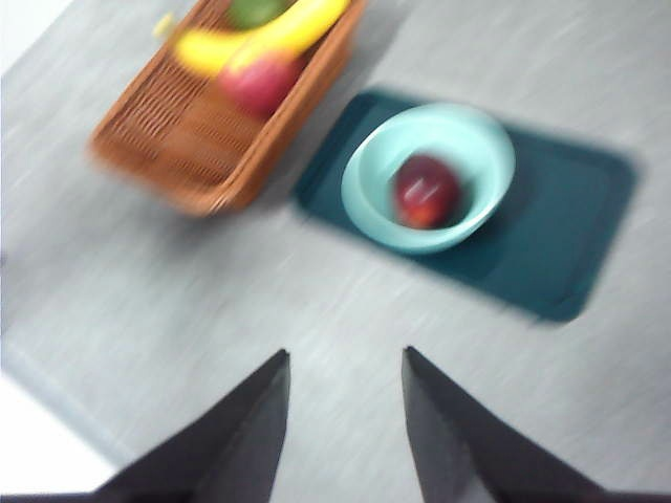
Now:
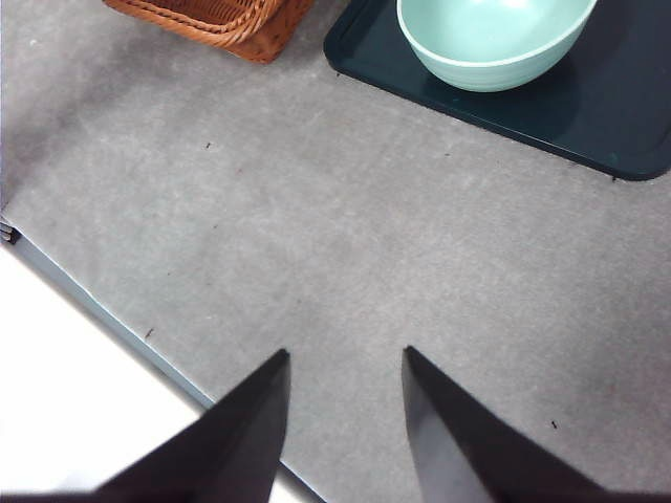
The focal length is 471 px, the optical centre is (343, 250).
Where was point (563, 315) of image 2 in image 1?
hidden
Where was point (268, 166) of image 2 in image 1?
[249, 302]
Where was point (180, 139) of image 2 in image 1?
[168, 275]
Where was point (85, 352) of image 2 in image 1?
[82, 483]
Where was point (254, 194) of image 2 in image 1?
[236, 328]
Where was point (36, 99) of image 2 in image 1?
[29, 230]
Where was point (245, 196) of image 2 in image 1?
[229, 330]
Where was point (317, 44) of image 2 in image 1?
[288, 191]
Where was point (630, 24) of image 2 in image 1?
[542, 187]
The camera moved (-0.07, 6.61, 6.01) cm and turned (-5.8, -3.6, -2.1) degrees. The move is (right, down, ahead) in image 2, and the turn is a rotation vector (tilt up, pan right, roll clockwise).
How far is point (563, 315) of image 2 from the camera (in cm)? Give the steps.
In image 1: hidden, so can't triangulate
Depth ~ 27.0 cm
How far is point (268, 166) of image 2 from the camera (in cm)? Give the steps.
In image 1: (249, 302)
Lens distortion: small
Corrected for the turn = (249, 302) rotated by (5.8, 3.6, 2.1) degrees = (279, 251)
Shift in y = 251 - 166 = 85 px
Pixels from centre = 251 - 250 = 1 px
Depth = (focal length * move down - pixels from centre * move ahead) / shift = (471 * 6.61 - 1 * 6.01) / 85 = (3113.31 - 6.01) / 85 = 3107.3 / 85 = 36.6 cm
